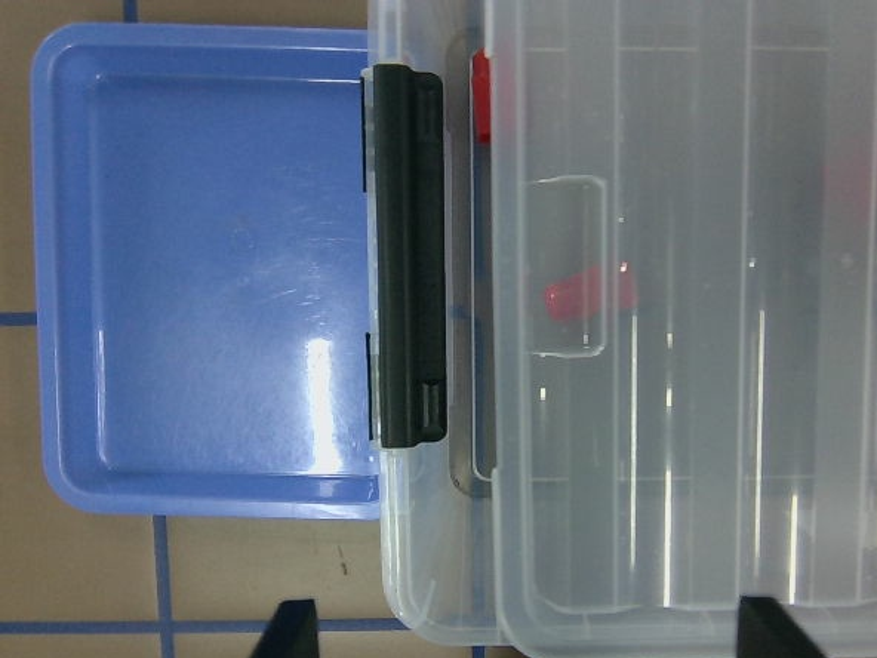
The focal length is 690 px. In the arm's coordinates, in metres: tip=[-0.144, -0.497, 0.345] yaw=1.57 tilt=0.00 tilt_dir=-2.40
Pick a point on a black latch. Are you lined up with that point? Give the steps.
Black latch: pixel (406, 97)
Where the gripper would land: (495, 388)
Gap right in the image ≈ -0.045 m
Gap up in the image ≈ 0.161 m
Image right, in the arm's axes = (cos(yaw), sin(yaw)) = (cos(1.57), sin(1.57)) = (0.001, 1.000)
Image up, in the arm's axes = (-sin(yaw), cos(yaw)) = (-1.000, 0.001)
Move = gap right × image right + gap up × image up = -0.045 × (0.001, 1.000) + 0.161 × (-1.000, 0.001) = (-0.161, -0.045) m
Goal = tip + move = (-0.144, -0.497) + (-0.161, -0.045) = (-0.305, -0.542) m
Distance to move = √((-0.161)² + (-0.045)²) = 0.167 m
Lined up (within 0.02 m)? 0.167 ≥ 0.02, so no
